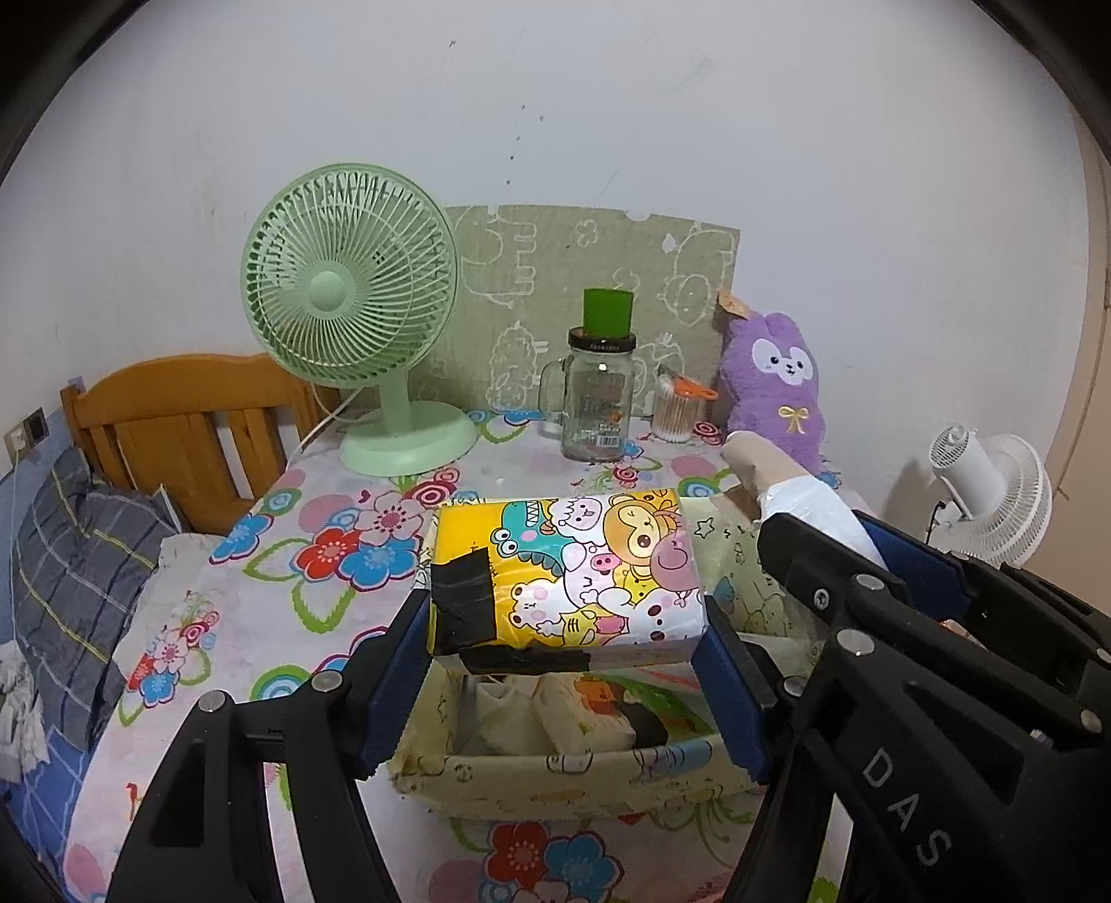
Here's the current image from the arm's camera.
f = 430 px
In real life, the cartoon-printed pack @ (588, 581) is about 72 mm long.
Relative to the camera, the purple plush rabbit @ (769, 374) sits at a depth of 454 mm.
